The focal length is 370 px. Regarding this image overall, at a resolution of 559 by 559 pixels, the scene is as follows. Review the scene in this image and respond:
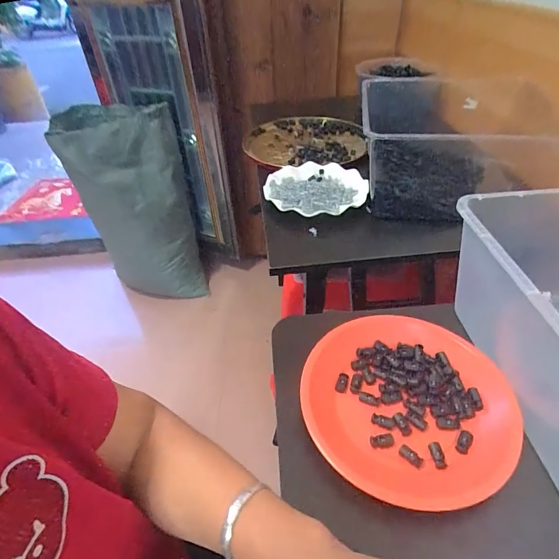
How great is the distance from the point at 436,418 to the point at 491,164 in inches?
26.19

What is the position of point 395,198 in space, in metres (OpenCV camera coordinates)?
(0.194, -0.134, 0.616)

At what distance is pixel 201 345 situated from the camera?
1768mm

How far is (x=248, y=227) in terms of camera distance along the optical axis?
1651 millimetres

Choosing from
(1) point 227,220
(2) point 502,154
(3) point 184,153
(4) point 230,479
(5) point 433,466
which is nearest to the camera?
(4) point 230,479

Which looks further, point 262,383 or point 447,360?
point 262,383

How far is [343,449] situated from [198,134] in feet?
4.046

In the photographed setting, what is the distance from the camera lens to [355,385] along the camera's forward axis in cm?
38.5

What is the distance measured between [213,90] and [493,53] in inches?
30.15

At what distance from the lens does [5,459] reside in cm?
19.6

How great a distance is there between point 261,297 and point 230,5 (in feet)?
3.839

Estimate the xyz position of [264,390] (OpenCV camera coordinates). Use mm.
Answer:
(-71, 527, 1764)

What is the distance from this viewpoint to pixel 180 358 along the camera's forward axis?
5.880 ft

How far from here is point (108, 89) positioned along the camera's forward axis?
4.172ft

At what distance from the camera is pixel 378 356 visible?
40.8 centimetres

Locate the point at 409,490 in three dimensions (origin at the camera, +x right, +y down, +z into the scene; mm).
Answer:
(106, 172, 302)

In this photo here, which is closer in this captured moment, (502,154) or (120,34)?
(502,154)

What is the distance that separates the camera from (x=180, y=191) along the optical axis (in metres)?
1.445

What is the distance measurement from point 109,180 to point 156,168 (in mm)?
160

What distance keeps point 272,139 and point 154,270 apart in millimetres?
843

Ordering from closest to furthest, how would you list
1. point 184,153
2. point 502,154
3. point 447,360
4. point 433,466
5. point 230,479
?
point 230,479, point 433,466, point 447,360, point 502,154, point 184,153

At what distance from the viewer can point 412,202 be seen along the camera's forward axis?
2.045ft
